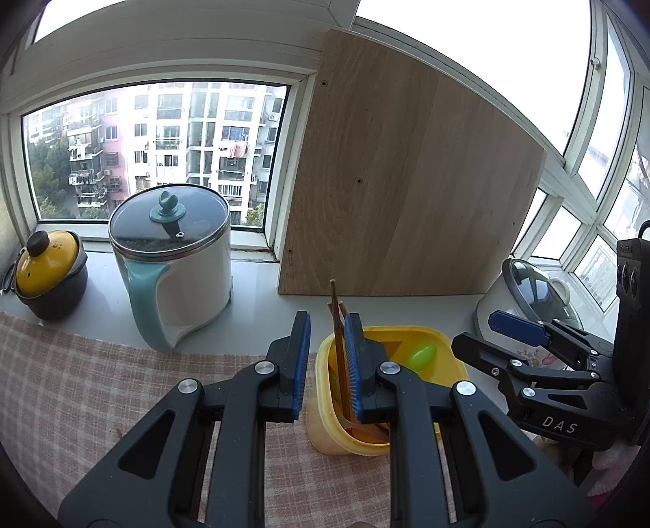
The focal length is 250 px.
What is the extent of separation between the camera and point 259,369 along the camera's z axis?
78 millimetres

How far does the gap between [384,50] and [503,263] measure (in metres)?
0.438

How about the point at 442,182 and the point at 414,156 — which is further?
the point at 442,182

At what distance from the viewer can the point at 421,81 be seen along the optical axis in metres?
0.274

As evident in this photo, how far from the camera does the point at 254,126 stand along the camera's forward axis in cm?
36.5

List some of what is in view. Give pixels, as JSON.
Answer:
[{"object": "small yellow-lidded pot", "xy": [48, 272]}, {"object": "chopsticks", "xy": [337, 325]}]

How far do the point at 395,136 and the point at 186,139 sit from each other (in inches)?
13.30

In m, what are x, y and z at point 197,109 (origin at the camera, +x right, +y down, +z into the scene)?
(-0.210, -0.238, 0.317)

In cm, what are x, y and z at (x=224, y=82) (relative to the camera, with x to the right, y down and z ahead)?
(-15.9, -27.2, 29.7)

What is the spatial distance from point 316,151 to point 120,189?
394mm

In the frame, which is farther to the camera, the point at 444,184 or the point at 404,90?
the point at 444,184

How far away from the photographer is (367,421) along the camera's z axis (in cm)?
6.5

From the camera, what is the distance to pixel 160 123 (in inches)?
12.17

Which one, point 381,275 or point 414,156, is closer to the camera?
point 414,156

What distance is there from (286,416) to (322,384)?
115 mm

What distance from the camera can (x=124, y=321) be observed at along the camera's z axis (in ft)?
0.906

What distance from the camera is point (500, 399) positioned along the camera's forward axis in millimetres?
320

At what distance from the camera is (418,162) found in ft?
1.122
